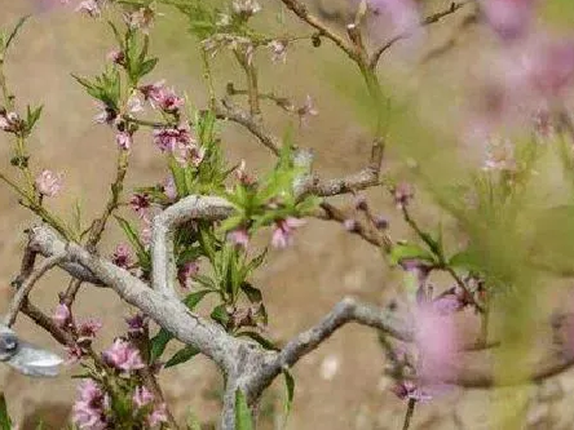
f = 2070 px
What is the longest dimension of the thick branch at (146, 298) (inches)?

about 8.4 inches

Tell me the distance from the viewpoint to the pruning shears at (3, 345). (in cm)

about 172.4 centimetres

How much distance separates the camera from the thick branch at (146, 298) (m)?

about 1.885 metres

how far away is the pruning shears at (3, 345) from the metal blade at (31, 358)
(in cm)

about 3.0 centimetres

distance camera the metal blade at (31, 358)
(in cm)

about 174.0 centimetres

